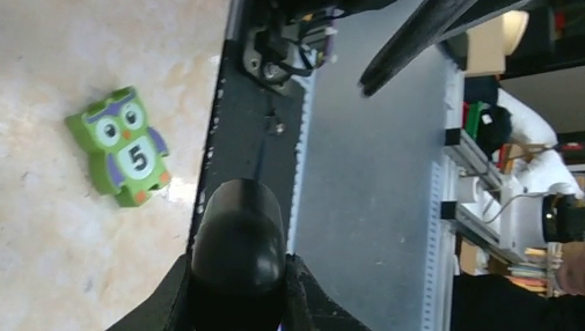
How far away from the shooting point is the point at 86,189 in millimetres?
308

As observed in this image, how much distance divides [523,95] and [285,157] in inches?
180.76

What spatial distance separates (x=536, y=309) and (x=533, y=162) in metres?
2.133

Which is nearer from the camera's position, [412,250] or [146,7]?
[146,7]

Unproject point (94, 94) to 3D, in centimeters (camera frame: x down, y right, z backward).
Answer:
(-4.7, -13.0, -32.0)

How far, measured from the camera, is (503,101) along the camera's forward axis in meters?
3.515

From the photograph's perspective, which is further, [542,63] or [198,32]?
[542,63]

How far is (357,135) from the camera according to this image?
60.9cm

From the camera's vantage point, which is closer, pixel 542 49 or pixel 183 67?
pixel 183 67

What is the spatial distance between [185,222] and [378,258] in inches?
12.89

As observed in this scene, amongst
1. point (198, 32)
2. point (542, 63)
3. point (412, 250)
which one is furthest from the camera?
point (542, 63)

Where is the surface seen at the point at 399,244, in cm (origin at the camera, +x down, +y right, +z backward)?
(10.8, 14.2, -68.6)

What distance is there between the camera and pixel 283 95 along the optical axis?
48.1cm

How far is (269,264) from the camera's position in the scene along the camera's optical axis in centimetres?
12.0

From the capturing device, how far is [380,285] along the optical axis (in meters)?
0.635

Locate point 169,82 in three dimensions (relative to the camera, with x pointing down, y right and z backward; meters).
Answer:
(-0.062, -0.093, -0.376)

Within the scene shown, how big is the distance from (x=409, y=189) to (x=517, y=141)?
2.807m

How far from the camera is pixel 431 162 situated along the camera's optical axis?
80.3cm

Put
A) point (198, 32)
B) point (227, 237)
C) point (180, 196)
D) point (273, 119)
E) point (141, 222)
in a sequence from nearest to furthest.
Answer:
1. point (227, 237)
2. point (141, 222)
3. point (180, 196)
4. point (198, 32)
5. point (273, 119)

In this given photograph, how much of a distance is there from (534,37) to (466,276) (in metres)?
3.567

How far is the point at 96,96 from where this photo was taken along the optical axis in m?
0.321

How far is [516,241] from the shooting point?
1.027m

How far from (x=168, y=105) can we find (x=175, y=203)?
2.88 inches
